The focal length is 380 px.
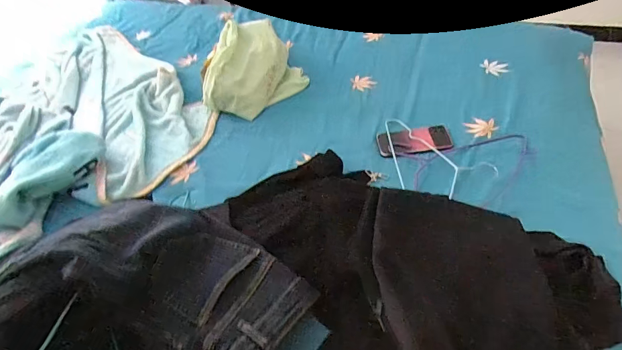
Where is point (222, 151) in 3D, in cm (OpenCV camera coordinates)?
(-21.6, -5.8, 92.1)

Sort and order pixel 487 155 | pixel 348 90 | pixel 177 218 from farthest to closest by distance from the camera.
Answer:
1. pixel 348 90
2. pixel 487 155
3. pixel 177 218

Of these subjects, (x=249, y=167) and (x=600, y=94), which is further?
(x=600, y=94)

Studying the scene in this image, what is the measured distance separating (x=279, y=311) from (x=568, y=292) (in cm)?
41.4

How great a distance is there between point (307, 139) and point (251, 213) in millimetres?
269

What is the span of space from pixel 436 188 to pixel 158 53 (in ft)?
3.37

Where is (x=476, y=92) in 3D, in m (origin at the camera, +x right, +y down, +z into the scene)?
(0.418, -0.208, 0.957)

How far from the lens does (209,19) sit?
1.39m

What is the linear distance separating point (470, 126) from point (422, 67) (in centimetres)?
29.0

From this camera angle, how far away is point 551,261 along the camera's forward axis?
551 mm

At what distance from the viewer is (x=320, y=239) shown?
2.125ft

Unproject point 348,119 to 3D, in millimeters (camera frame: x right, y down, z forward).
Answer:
(93, -138, 946)

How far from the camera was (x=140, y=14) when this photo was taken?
1421mm

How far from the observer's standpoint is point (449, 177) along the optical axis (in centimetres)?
75.7

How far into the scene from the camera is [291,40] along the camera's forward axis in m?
1.24

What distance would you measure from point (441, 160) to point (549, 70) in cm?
44.2

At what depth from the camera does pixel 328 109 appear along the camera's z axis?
97.2 centimetres

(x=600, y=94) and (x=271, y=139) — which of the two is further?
(x=600, y=94)

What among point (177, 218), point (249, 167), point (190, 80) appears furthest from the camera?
point (190, 80)

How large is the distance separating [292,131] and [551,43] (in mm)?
748

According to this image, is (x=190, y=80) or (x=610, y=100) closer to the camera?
(x=190, y=80)

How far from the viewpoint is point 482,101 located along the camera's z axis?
930 mm

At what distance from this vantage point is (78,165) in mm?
862
